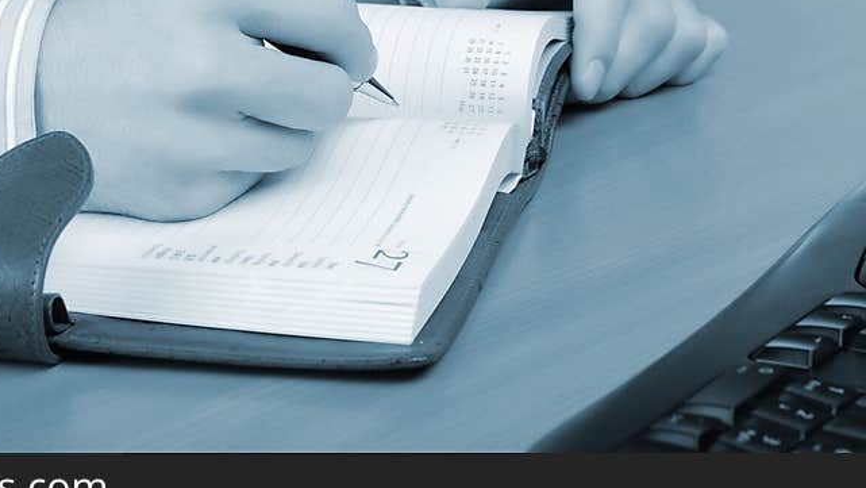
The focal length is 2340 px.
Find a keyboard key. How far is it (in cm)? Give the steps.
Position in the image: (732, 392)
Edges: (688, 414), (780, 368)
Span in pixels = √((780 - 688)² + (414 - 368)²) = 103 px
True span ≈ 2.5 cm
Distance from the camera = focal length · true span / span in pixels = 2340 · 2.5 / 103 = 56.8 cm
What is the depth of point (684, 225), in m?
0.709
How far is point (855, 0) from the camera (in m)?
0.911
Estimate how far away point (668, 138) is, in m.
0.787
